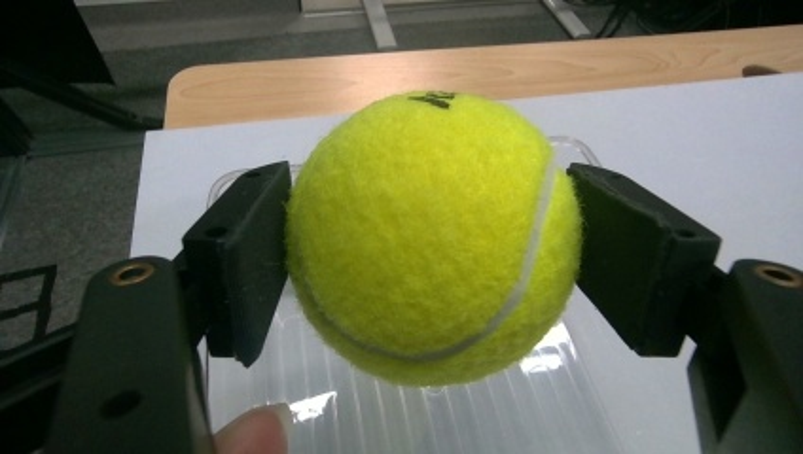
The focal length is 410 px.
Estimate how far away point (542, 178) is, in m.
0.07
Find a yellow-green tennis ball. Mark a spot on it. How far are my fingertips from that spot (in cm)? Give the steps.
Where the fingertips would meet: at (419, 209), depth: about 10.8 cm
Yellow-green tennis ball: at (430, 231), depth: about 6.0 cm
Ahead = object depth - fingertip depth = 6.0 - 10.8 = -4.8 cm
Right of the fingertips: about 0.0 cm
Down from the fingertips: about 0.5 cm
Total distance = sqrt(ahead^2 + right^2 + down^2) = sqrt((-4.8)^2 + 0.0^2 + 0.5^2) = 4.8 cm
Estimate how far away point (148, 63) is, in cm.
135.7
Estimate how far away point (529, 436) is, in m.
0.18
